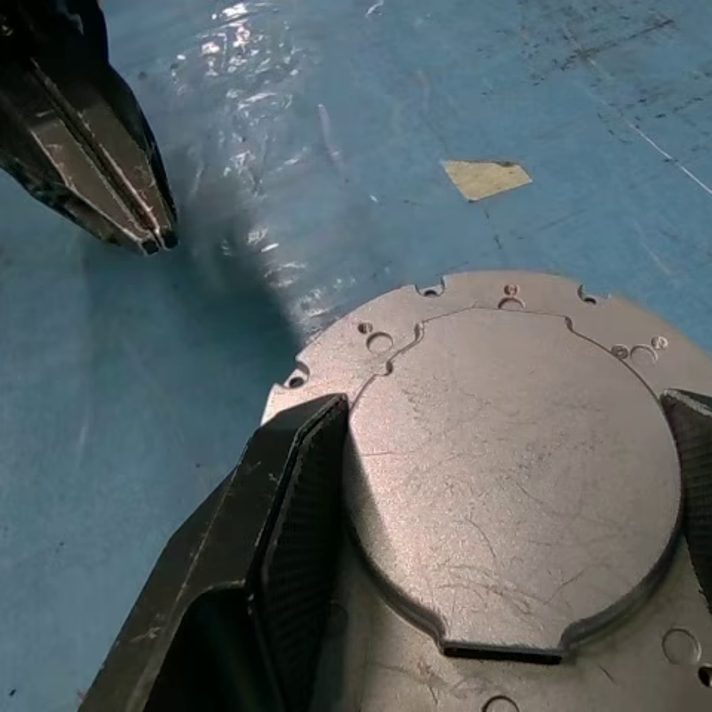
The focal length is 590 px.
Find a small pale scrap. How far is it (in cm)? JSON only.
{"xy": [479, 178], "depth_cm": 21.2}
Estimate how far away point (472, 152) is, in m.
0.222
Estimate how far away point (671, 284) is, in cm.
16.9
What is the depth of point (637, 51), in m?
0.245
